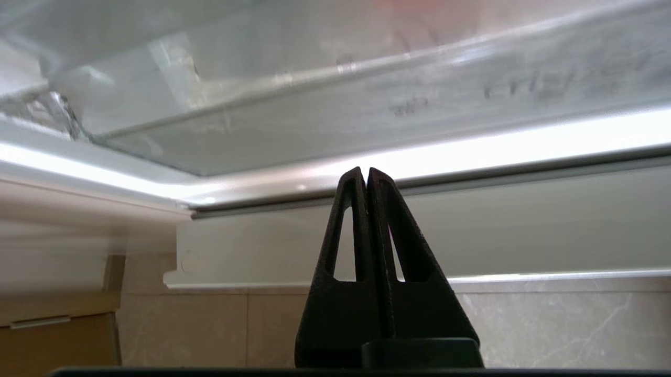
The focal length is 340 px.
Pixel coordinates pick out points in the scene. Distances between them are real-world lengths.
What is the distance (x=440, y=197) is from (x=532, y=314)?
33.52 inches

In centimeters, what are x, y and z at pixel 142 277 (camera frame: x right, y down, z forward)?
(-75.7, 35.1, 132.2)

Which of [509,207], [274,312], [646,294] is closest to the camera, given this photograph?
[509,207]

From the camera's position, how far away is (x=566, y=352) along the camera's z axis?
828 millimetres

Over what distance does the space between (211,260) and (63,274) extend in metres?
1.249

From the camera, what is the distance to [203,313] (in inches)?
47.91

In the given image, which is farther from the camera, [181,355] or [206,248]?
[181,355]

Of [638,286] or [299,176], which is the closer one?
[299,176]

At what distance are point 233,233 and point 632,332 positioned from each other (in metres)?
0.992

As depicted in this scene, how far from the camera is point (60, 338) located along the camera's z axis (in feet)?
3.747

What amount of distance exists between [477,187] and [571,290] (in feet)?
2.804

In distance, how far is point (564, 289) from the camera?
857mm

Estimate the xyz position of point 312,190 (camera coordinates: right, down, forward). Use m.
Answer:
(-0.017, 0.001, 0.238)

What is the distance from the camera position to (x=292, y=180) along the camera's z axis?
234 millimetres

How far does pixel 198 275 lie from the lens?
278mm

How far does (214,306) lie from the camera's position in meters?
1.212

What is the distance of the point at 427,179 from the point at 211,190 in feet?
0.511

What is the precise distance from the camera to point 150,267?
1320mm

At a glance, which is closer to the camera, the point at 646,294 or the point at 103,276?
the point at 646,294

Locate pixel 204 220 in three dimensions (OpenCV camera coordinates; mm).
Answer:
(-109, 27, 282)

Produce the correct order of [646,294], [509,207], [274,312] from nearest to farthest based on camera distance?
1. [509,207]
2. [646,294]
3. [274,312]

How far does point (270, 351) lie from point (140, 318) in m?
0.558

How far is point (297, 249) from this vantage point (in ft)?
0.816
